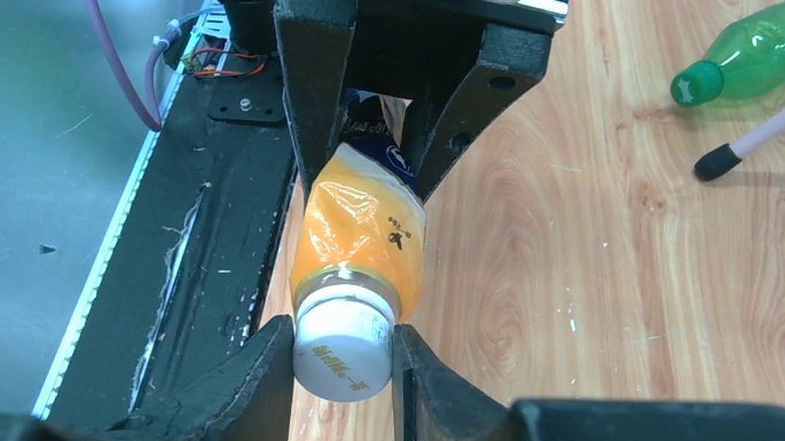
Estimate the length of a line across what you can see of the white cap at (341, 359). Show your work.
True size ≈ 3.5 cm
Edge pixels: (339, 401), (347, 285)
Size in the image = sqrt((347 - 339)^2 + (401 - 285)^2) = 116 px
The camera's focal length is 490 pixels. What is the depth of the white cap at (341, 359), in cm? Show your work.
Distance from the camera = focal length * true size / size in the image = 490 * 3.5 / 116 = 14.8 cm
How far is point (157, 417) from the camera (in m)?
0.078
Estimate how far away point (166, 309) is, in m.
0.346
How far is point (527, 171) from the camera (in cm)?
38.6
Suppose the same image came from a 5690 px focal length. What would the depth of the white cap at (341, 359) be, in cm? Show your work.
Distance from the camera = focal length * true size / size in the image = 5690 * 3.5 / 116 = 171.7 cm
